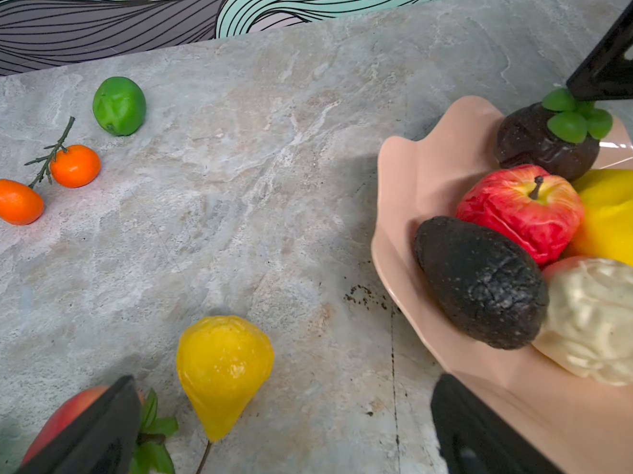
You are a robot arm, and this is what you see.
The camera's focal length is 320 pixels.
- To tow the beige ball further from the centre of the photo, which side of it should the rope be tied to, right or left? Answer in JSON.
- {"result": "right"}
- If the picture were rotated 270 degrees clockwise, would the pear appear below or above the beige ball? Answer in JSON.
- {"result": "below"}
- Leave the rightmost of the two items and take the other. Which one gets taken, the pear or the avocado? Answer in JSON.
- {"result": "the pear"}
- Viewing this photo on a small screen that starts at the top and scrolls down, which of the avocado or the pear comes into view last? Answer in JSON.
- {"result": "the pear"}
